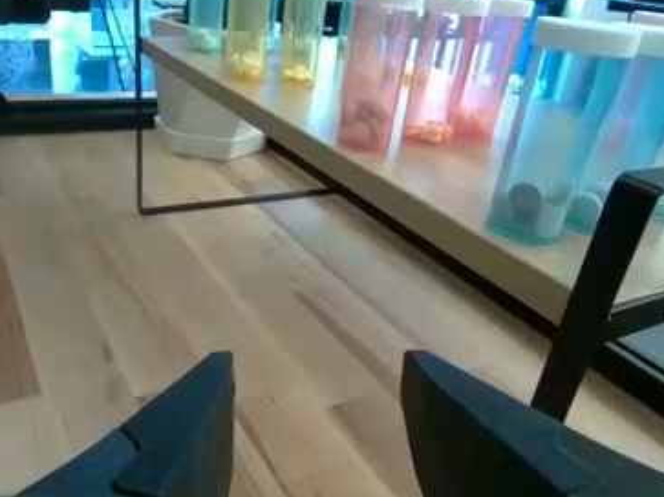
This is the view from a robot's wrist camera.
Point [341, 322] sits 401 millimeters from the camera.
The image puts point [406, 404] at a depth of 103 millimeters.
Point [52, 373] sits 307 millimeters from the camera.
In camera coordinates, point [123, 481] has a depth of 58 millimeters.
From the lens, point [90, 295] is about 380 millimeters away.
